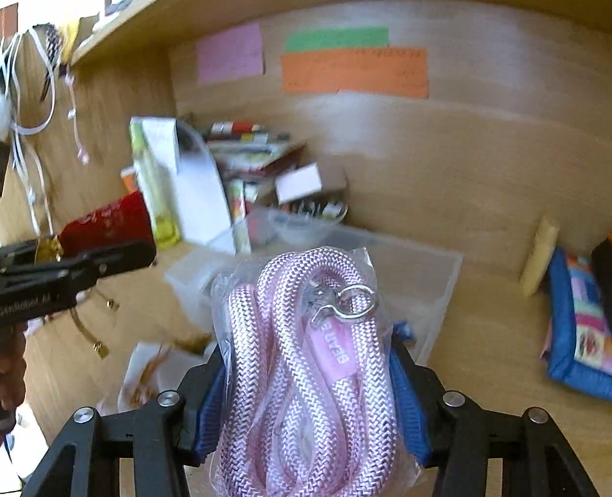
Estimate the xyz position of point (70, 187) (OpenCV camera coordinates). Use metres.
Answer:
(-0.388, -0.109, 0.380)

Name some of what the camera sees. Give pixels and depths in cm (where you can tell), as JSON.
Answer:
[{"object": "bagged pink rope lanyard", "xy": [304, 381]}, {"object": "bin", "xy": [435, 284], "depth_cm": 29.3}, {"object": "cream tube", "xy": [540, 253], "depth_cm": 27.4}, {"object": "blue pouch", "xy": [581, 332]}]

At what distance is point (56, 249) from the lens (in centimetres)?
14.3

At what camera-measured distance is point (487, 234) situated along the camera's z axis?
0.35m

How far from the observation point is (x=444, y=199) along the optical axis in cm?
36.4

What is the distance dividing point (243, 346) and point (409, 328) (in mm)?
231

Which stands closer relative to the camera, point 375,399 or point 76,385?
point 375,399

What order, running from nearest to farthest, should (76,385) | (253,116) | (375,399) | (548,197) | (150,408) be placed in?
1. (150,408)
2. (375,399)
3. (76,385)
4. (548,197)
5. (253,116)

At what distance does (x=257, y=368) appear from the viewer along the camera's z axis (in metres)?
0.09

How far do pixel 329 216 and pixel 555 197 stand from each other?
299 millimetres

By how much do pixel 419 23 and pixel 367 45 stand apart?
0.07m

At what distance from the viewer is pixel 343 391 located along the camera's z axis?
9.3 cm

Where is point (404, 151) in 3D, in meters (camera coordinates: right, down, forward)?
(0.126, -0.126, 0.363)

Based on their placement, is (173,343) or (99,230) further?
(173,343)

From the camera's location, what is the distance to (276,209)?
0.42 m

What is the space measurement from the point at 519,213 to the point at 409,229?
159 millimetres

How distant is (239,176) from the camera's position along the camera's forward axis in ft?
1.28

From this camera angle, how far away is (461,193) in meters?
0.35
